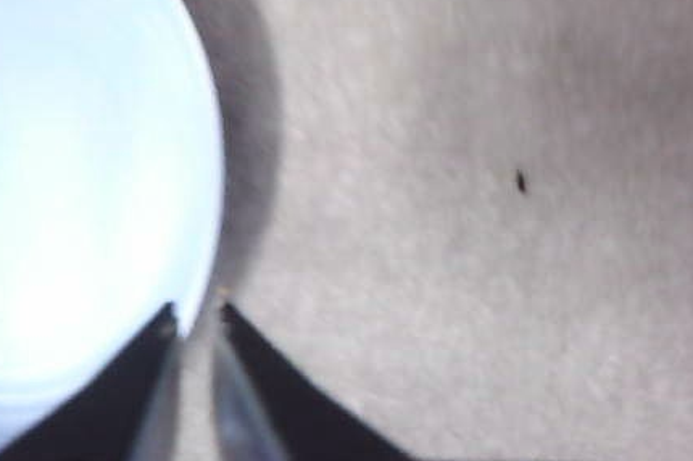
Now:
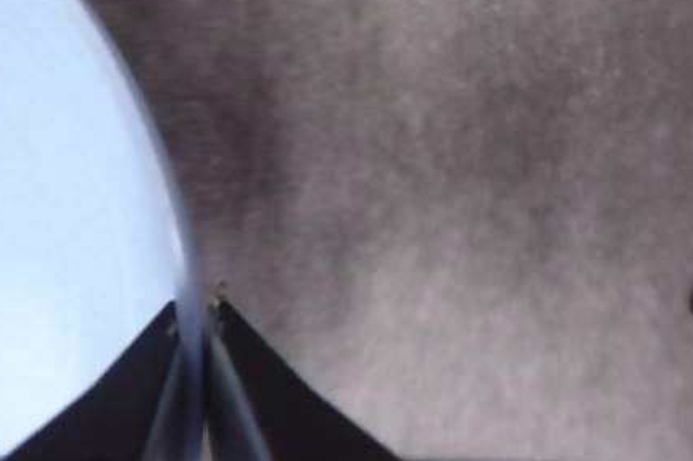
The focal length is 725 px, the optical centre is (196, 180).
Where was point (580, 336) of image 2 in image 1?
[443, 212]
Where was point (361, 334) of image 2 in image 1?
[290, 230]
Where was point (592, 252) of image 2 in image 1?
[448, 149]
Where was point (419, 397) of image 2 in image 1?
[333, 273]
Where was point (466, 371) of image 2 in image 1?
[365, 249]
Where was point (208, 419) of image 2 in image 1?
on the gripper
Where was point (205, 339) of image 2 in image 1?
on the gripper
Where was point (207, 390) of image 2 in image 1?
on the gripper
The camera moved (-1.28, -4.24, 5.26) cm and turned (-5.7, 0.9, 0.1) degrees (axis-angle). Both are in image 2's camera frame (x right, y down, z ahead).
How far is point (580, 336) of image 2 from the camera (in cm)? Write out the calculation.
Same point in image 1: (443, 212)
Lens distortion: small
With the camera's turn undone = (443, 212) rotated by (5.7, -0.9, -0.1) degrees = (430, 139)
Shift in y = 139 − 336 = -197 px
Pixels from centre = 139 − 180 = -41 px
Depth = (focal length × move down − pixels from centre × move ahead) / shift = (725 × (-4.24) − (-41) × 5.26) / (-197) = (-3074 − (-215.66)) / (-197) = -2858.34 / (-197) = 14.5 cm
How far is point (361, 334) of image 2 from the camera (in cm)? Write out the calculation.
Same point in image 1: (290, 230)
Lens distortion: small
With the camera's turn undone = (290, 230) rotated by (5.7, -0.9, -0.1) degrees = (278, 158)
Shift in y = 158 − 334 = -176 px
Pixels from centre = 158 − 180 = -22 px
Depth = (focal length × move down − pixels from centre × move ahead) / shift = (725 × (-4.24) − (-22) × 5.26) / (-176) = (-3074 − (-115.72)) / (-176) = -2958.28 / (-176) = 16.8 cm
